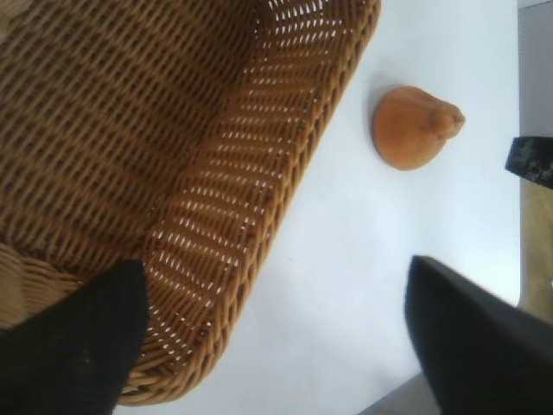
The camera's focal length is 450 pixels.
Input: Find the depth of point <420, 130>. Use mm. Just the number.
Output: 431
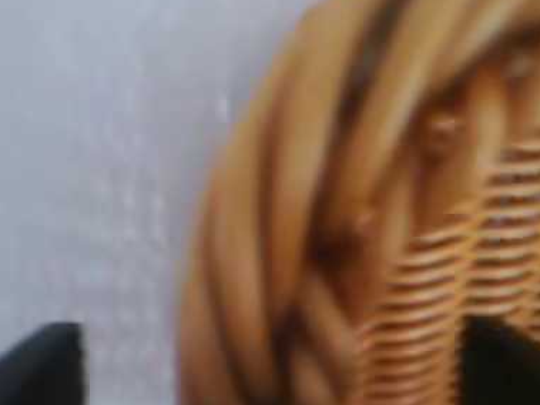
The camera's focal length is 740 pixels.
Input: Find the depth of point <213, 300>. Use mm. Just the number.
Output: 156
